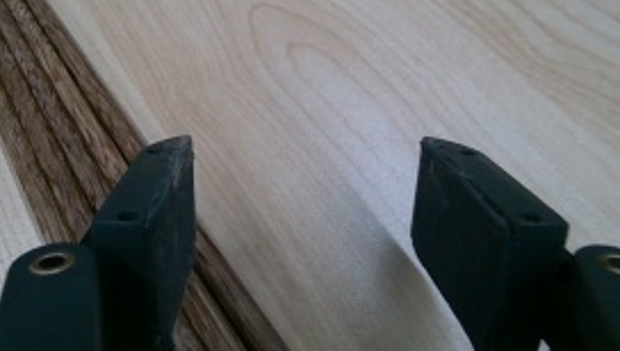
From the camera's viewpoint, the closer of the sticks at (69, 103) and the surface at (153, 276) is the surface at (153, 276).
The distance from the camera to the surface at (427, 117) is 0.14 m.
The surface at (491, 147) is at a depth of 0.13 m.
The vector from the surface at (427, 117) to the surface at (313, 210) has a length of 0.04 m.
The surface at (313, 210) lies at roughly 0.12 m from the camera.
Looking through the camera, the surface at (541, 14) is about 0.15 m away.
